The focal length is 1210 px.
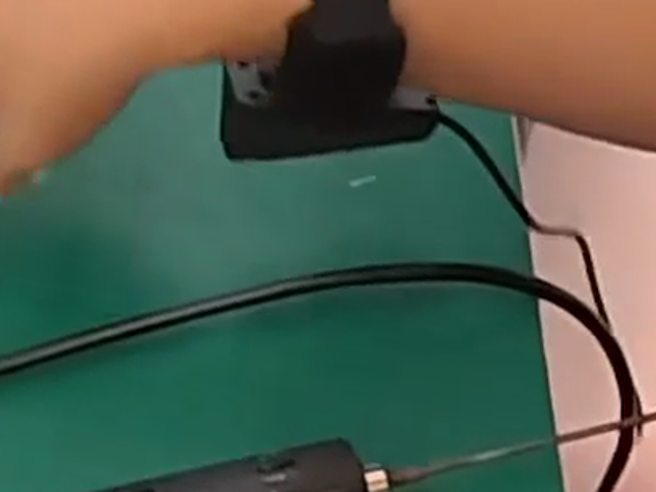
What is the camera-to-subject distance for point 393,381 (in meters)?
0.432

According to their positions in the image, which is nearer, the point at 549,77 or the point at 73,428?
the point at 549,77

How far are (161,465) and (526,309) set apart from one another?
14.1cm

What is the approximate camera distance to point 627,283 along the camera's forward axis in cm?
66.0

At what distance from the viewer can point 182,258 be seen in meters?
0.490

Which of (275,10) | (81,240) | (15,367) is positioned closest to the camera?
(275,10)

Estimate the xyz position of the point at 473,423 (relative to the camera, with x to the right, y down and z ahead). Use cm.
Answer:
(5.2, 6.4, 43.5)

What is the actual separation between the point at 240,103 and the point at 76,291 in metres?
0.129

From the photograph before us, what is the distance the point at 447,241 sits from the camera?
0.503 m

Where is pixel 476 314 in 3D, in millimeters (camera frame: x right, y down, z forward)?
(53, 25, 432)

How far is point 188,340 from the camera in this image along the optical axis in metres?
0.421

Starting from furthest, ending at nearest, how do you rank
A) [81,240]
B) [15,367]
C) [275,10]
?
[81,240], [15,367], [275,10]

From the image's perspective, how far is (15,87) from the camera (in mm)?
365

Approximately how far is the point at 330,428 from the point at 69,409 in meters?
0.093

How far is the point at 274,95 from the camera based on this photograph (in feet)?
1.307

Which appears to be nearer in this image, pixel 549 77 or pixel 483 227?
pixel 549 77

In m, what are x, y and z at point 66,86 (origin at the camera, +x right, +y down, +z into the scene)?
(-0.078, -0.047, 0.361)

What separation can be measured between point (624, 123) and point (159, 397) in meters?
0.180

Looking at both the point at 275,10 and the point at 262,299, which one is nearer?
the point at 275,10

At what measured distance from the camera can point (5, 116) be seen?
37.0cm

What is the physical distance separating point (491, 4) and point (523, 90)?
3.4cm

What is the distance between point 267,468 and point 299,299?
76mm

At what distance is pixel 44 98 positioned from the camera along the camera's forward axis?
0.364m
